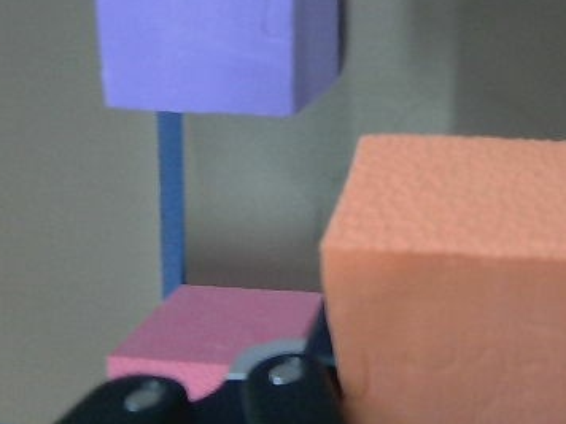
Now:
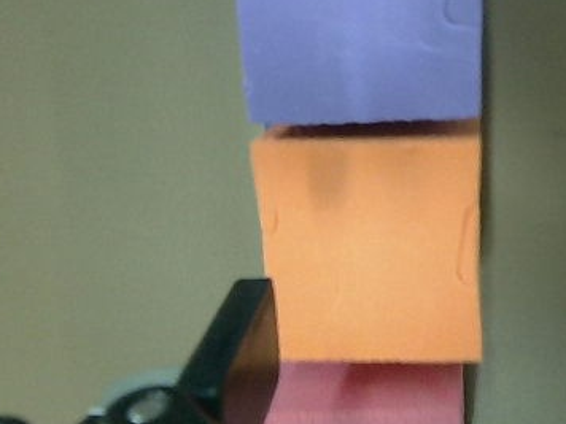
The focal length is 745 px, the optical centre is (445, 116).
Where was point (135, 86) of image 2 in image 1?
[48, 65]
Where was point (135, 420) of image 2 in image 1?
on the gripper
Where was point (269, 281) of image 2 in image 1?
on the gripper
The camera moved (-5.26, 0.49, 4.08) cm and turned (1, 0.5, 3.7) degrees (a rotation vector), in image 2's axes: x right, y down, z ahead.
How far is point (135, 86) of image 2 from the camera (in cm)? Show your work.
Match in image 1: (48, 65)
Lens distortion: small
Without the rotation = (48, 65) rotated by (-1, -0.5, -3.7) degrees = (38, 104)
Parallax in x = 38 - 135 = -97 px
Pixels from centre = 38 - 445 = -407 px
Depth = (focal length * move right - pixels from centre * move ahead) / parallax = (745 * (-5.26) - (-407) * 4.08) / (-97) = (-3918.7 - (-1660.56)) / (-97) = -2258.14 / (-97) = 23.3 cm
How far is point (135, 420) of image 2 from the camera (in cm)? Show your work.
Match in image 1: it moves with the camera, so can't triangulate
Estimated depth ~ 9.5 cm
